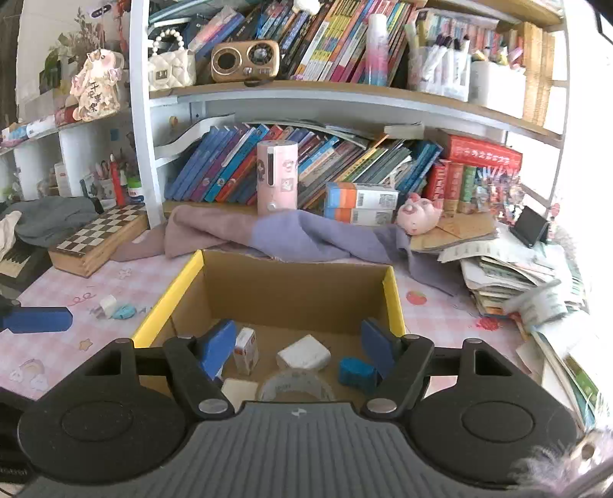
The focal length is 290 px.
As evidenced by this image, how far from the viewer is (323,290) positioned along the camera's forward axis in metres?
0.35

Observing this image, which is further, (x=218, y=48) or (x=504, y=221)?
(x=504, y=221)

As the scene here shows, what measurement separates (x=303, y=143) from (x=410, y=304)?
0.39 meters

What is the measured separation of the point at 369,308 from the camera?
354 mm

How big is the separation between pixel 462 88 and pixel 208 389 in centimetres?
56.7

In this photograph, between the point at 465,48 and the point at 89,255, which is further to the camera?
the point at 89,255

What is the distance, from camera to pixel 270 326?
0.40m

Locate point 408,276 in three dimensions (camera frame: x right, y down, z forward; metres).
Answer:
(0.209, 0.040, 0.510)

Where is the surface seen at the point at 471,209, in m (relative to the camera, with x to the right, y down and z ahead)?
(0.388, -0.102, 0.549)

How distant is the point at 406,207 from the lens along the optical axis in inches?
21.04

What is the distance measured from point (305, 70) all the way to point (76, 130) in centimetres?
77.2

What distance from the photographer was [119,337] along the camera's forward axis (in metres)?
0.36

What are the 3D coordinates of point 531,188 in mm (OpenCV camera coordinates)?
(605, -173, 540)

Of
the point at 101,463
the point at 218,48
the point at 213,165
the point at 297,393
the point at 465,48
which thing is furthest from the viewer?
the point at 213,165

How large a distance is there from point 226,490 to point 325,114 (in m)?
0.80

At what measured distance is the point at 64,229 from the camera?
0.55 metres

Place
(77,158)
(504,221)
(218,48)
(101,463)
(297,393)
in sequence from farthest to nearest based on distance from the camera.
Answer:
(77,158) > (504,221) > (218,48) > (297,393) > (101,463)

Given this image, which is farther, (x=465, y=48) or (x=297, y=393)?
(x=465, y=48)

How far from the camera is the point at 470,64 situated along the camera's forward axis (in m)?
0.36

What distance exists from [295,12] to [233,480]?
68.2 centimetres

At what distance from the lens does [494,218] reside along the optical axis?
0.50 meters

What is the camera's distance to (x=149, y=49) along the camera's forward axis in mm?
445

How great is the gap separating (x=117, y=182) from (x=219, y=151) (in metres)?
0.30
